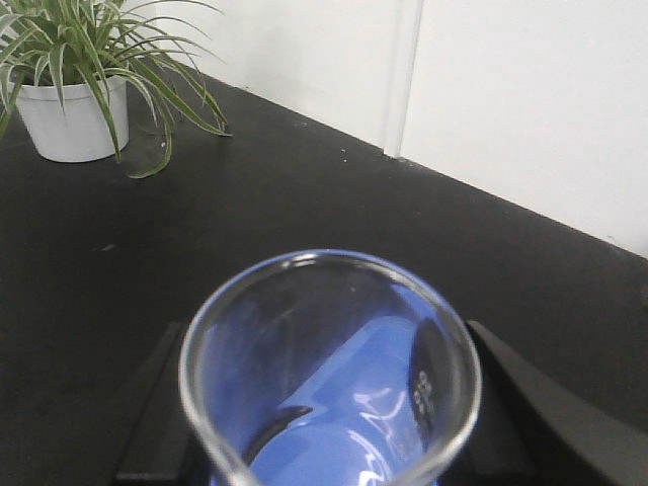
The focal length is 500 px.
Q1. Where along the depth axis is pixel <501, 73>, counting from the camera?
A1. around 716mm

Q2. If I'm looking through this camera, how far away is pixel <6, 20>?
A2. around 687mm

Q3. Pixel <448, 418> vs pixel <192, 154>, which is nearer the lens?
A3. pixel <448, 418>

Q4. Pixel <398, 114> nearer to the lens than pixel <105, 89>?
A4. nope

Q5. I'd like the distance from the camera to pixel <144, 198>.
A5. around 739mm

